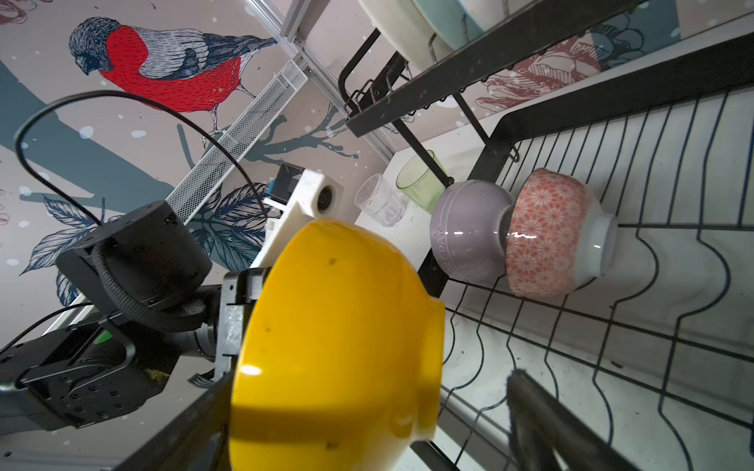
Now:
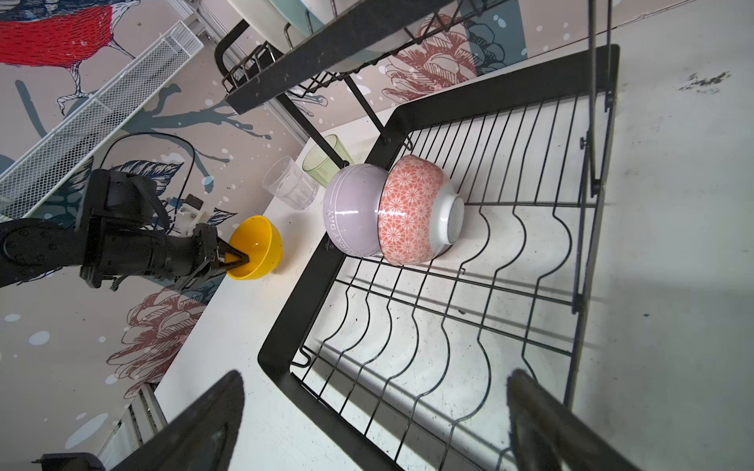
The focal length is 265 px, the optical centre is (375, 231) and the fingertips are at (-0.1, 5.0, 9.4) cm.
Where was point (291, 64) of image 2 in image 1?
[433, 79]
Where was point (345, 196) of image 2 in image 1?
[458, 216]
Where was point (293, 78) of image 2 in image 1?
[432, 93]
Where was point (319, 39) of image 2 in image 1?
[479, 46]
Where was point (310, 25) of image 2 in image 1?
[466, 33]
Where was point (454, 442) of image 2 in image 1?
out of view
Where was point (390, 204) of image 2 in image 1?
[524, 227]
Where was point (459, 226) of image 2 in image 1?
[611, 254]
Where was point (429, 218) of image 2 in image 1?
[577, 245]
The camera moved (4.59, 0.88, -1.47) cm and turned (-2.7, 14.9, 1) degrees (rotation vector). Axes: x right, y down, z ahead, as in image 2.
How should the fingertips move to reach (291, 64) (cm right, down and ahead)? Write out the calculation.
In image 1: (433, 79)
Lens distortion: small
Corrected for the turn = (433, 79) rotated by (2.7, -14.9, -1) degrees = (361, 65)
Shift in x = 361 - 291 = 70 px
Pixels from centre = 361 - 375 = -14 px
Depth = (focal length × move right - pixels from centre × move ahead) / shift = (265 × 4.59 - (-14) × (-1.47)) / 70 = (1216.35 - 20.58) / 70 = 1195.77 / 70 = 17.1 cm
Right of the camera ≈ -5.5 cm
Down from the camera ≈ -10.1 cm
From the fingertips = (right, down, depth) - fingertips = (-5.5, -10.1, 17.1) - (-0.1, 5.0, 9.4) = (-5.4, -15.1, 7.7) cm
Between the fingers? no
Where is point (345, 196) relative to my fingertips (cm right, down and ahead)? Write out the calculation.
In image 1: (458, 216)
Lens distortion: small
Corrected for the turn = (458, 216) rotated by (2.7, -14.9, -1) degrees = (386, 204)
Shift in x = 386 - 345 = 41 px
Pixels from centre = 386 - 375 = 11 px
Depth = (focal length × move right - pixels from centre × move ahead) / shift = (265 × 4.59 - 11 × (-1.47)) / 41 = (1216.35 - (-16.17)) / 41 = 1232.52 / 41 = 30.1 cm
Right of the camera ≈ -3.4 cm
Down from the camera ≈ -3.7 cm
From the fingertips = (right, down, depth) - fingertips = (-3.4, -3.7, 30.1) - (-0.1, 5.0, 9.4) = (-3.3, -8.7, 20.7) cm
Between the fingers? no
